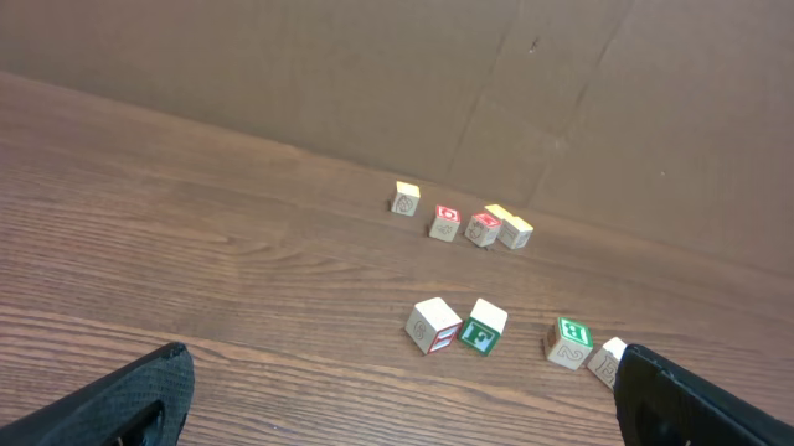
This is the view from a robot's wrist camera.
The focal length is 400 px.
Confirm or deny: the small wooden block seen at 484,328 is wider than 5 cm. Write 1 for yes and 0 for no.
0
